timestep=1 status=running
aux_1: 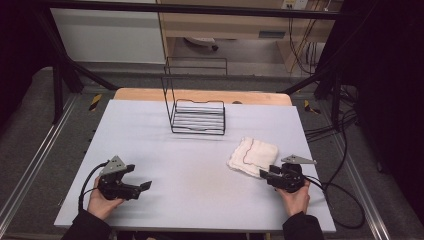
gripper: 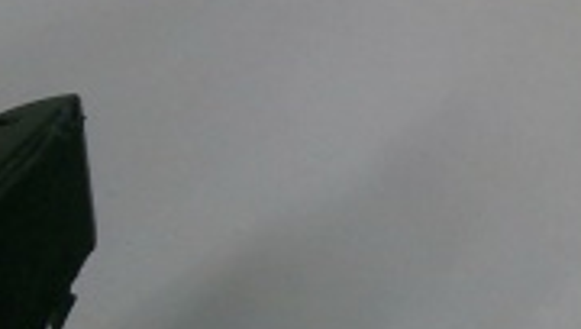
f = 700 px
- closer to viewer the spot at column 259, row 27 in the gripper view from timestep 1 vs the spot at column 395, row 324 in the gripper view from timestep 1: the spot at column 395, row 324 in the gripper view from timestep 1
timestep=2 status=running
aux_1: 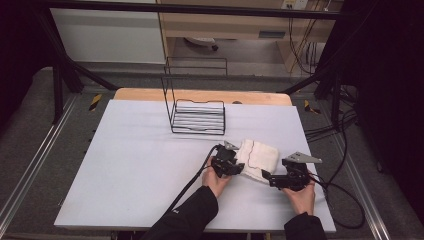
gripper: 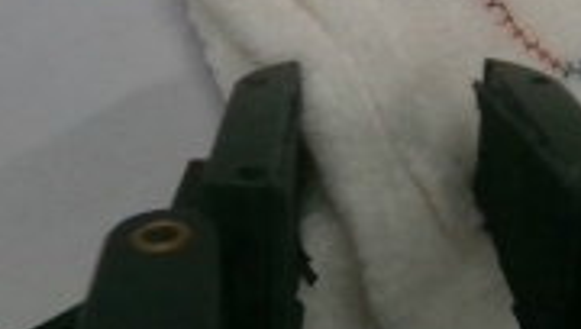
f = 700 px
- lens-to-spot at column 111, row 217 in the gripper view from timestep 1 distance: 15 cm
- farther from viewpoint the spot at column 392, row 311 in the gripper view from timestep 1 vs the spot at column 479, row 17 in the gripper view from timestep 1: the spot at column 479, row 17 in the gripper view from timestep 1
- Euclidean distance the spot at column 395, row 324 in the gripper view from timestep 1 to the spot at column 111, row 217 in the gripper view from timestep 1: 6 cm
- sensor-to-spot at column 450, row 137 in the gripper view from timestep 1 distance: 16 cm
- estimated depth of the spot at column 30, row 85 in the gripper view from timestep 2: 11 cm
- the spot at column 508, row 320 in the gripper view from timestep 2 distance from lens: 10 cm
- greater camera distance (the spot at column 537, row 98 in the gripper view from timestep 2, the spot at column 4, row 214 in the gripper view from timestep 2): the spot at column 4, row 214 in the gripper view from timestep 2
